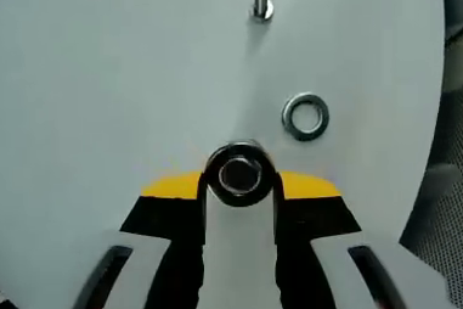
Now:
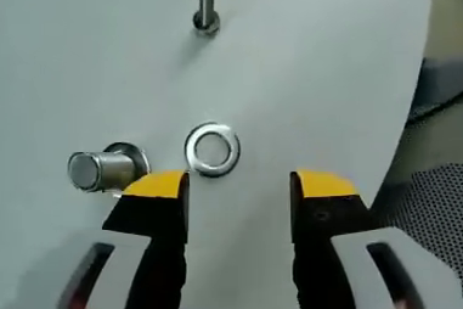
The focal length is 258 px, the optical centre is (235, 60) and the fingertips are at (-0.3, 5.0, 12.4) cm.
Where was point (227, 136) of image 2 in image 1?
[314, 101]
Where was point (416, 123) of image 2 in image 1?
[452, 42]
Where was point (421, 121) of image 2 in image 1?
[456, 39]
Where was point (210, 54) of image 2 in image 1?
[274, 36]
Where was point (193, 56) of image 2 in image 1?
[259, 42]
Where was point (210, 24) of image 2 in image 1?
[266, 11]
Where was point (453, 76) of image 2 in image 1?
out of view
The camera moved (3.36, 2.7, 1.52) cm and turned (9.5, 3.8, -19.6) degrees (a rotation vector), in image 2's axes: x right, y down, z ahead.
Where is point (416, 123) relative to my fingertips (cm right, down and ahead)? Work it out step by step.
Match in image 1: (452, 42)
Lens distortion: too large to triangulate
Depth ≈ 18.8 cm
Right of the camera ≈ 16.4 cm
Down from the camera ≈ 5.8 cm
From the fingertips = (right, down, depth) − fingertips = (16.4, 5.8, 18.8) − (-0.3, 5.0, 12.4) = (16.7, 0.8, 6.4) cm
Between the fingers? no
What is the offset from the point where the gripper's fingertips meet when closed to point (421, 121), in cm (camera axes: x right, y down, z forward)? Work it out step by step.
Match in image 1: (456, 39)
Lens distortion: too large to triangulate
Depth ≈ 18.7 cm
Right of the camera ≈ 17.0 cm
Down from the camera ≈ 5.6 cm
From the fingertips = (right, down, depth) − fingertips = (17.0, 5.6, 18.7) − (-0.3, 5.0, 12.4) = (17.3, 0.6, 6.3) cm
Between the fingers? no
